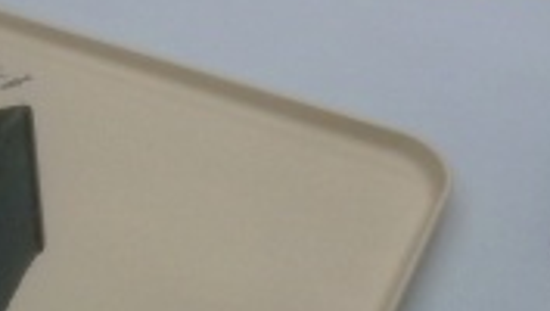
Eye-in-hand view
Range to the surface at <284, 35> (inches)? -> 17
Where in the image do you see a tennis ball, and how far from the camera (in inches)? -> not found
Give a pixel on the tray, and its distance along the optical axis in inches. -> <417, 172>, 13 inches
